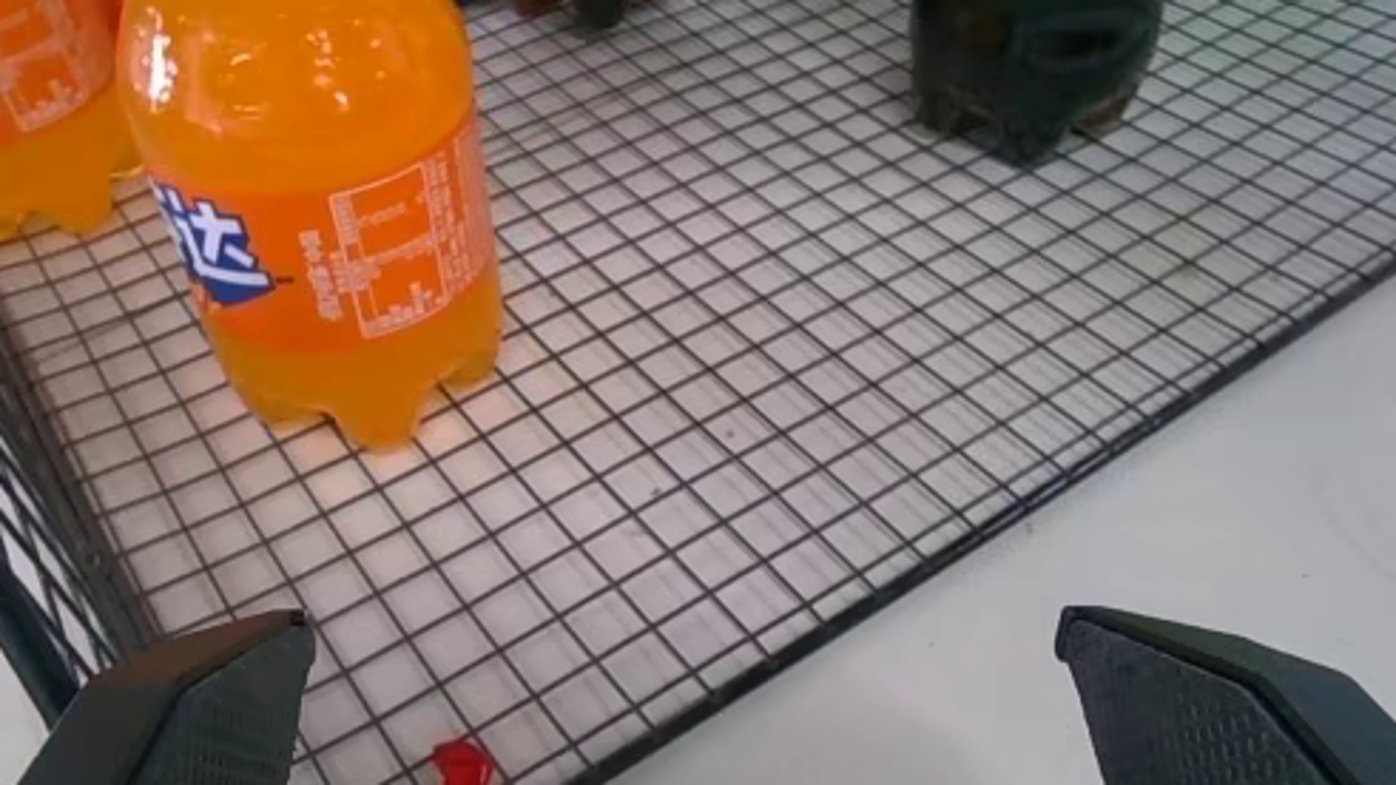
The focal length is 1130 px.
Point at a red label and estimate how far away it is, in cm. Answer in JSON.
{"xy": [297, 271], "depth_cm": 20.2}
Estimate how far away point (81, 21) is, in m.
0.26
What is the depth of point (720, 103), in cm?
31.5
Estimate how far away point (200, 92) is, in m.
0.18
